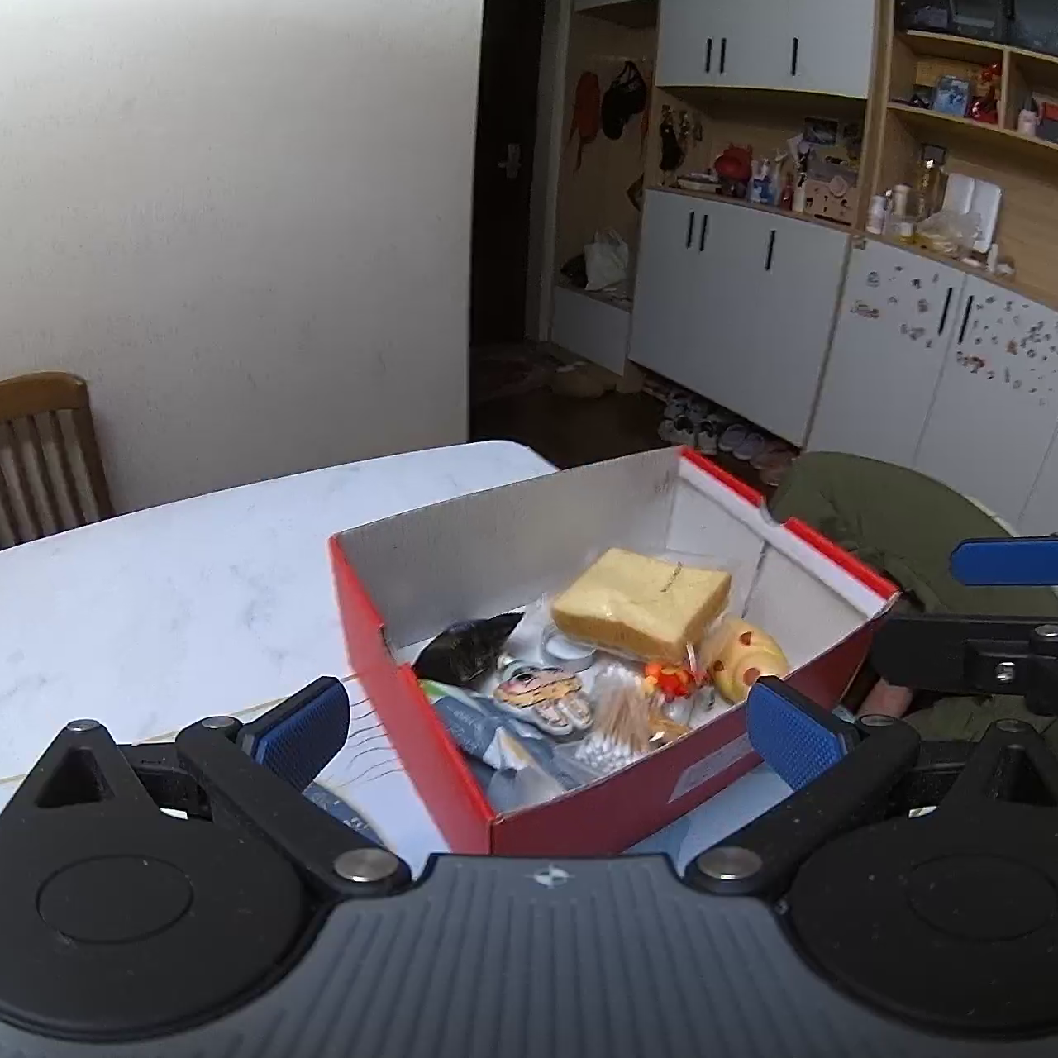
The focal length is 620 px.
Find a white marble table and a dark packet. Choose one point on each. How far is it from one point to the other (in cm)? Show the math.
White marble table: at (126, 596), depth ~ 43.0 cm
Dark packet: at (469, 650), depth ~ 37.2 cm
Gap in the image plane ~ 30.6 cm
Depth gap = 43.0 - 37.2 = 5.8 cm
Distance = sqrt(gap in the image plane**2 + depth gap**2) = sqrt(30.6**2 + 5.8**2) = 31.1 cm
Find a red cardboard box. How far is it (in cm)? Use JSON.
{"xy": [598, 798], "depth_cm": 24.0}
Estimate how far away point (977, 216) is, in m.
1.398
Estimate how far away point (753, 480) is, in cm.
216.5
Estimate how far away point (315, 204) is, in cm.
100.7
